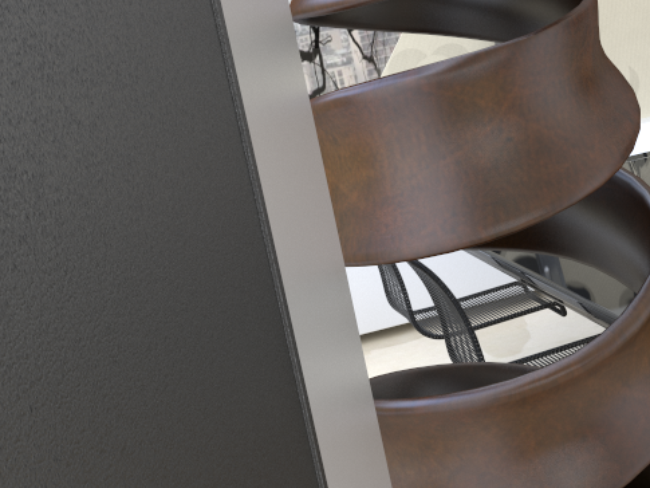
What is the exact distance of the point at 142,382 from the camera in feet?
1.11

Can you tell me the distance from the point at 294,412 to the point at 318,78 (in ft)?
18.7

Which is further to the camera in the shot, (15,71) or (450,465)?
(450,465)

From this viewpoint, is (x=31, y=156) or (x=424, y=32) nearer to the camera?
(x=31, y=156)

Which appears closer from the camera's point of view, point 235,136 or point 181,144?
point 181,144

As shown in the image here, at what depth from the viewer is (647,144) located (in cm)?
613

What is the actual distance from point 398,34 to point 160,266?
19.3 feet

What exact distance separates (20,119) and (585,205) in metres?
1.52

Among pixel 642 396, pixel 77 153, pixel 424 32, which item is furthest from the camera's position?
pixel 424 32

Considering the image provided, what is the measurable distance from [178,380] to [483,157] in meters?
1.05

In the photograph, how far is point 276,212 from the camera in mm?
725

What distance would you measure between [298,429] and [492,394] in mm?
886

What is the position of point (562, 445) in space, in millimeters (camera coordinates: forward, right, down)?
(1443, 289, 246)

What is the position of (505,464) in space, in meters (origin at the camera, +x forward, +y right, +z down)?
(1.45, 0.22, 0.27)

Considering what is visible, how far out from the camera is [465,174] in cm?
139

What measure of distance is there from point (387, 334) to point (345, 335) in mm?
5162

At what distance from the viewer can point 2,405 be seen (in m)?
0.25

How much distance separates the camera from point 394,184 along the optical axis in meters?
1.43

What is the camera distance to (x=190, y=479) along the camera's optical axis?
1.20 feet

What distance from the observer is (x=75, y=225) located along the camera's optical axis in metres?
0.31

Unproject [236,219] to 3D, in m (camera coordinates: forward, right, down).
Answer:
(0.50, -0.04, -0.01)

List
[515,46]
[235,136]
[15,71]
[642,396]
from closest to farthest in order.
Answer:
[15,71] < [235,136] < [515,46] < [642,396]

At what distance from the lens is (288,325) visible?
0.56 metres
